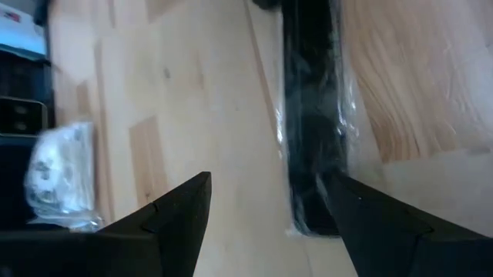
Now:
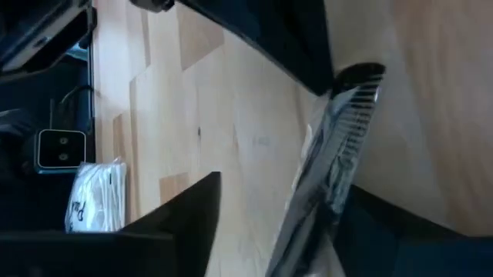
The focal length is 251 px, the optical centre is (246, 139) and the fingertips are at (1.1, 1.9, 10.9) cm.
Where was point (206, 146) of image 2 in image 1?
[173, 86]
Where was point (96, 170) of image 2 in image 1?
[60, 130]
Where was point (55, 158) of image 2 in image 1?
[11, 126]
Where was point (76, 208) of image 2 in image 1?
[39, 168]
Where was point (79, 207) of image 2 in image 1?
[44, 166]
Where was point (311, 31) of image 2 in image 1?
out of view
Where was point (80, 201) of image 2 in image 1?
[44, 160]
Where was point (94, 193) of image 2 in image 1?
[60, 150]
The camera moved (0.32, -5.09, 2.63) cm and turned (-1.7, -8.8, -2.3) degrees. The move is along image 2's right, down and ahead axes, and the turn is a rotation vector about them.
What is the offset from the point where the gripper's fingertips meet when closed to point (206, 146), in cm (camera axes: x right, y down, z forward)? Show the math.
Match in image 1: (173, 86)
Lens distortion: small
Corrected for the turn = (173, 86) rotated by (1.7, 8.8, 2.3) degrees = (215, 78)
Disparity in y = 78 − 146 = -68 px
Pixels from centre = 78 − 139 = -61 px
Depth = (focal length × move down − pixels from centre × move ahead) / disparity = (251 × (-5.09) − (-61) × 2.63) / (-68) = (-1277.59 − (-160.43)) / (-68) = -1117.16 / (-68) = 16.4 cm
Right of the camera = (x − centre x) × depth / focal length = (206 − 246) × 16.4 / 251 = -2.6 cm
Down from the camera = (y − centre y) × depth / focal length = (146 − 139) × 16.4 / 251 = 0.5 cm
Offset = (right, down, depth) − fingertips = (-2.6, 0.5, 16.4) − (1.1, 1.9, 10.9) = (-3.7, -1.4, 5.5) cm
If I closed now, would that point be between the fingertips? no
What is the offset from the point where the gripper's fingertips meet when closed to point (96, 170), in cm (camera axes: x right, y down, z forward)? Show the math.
Match in image 1: (60, 130)
Lens distortion: small
Corrected for the turn = (60, 130) rotated by (1.7, 8.8, 2.3) degrees = (114, 118)
Disparity in y = 118 − 170 = -52 px
Pixels from centre = 118 − 139 = -21 px
Depth = (focal length × move down − pixels from centre × move ahead) / disparity = (251 × (-5.09) − (-21) × 2.63) / (-52) = (-1277.59 − (-55.23)) / (-52) = -1222.36 / (-52) = 23.5 cm
Right of the camera ≈ -14.2 cm
Down from the camera ≈ 2.9 cm
Offset = (right, down, depth) − fingertips = (-14.2, 2.9, 23.5) − (1.1, 1.9, 10.9) = (-15.3, 1.0, 12.6) cm
If I closed now, would that point be between the fingertips? no
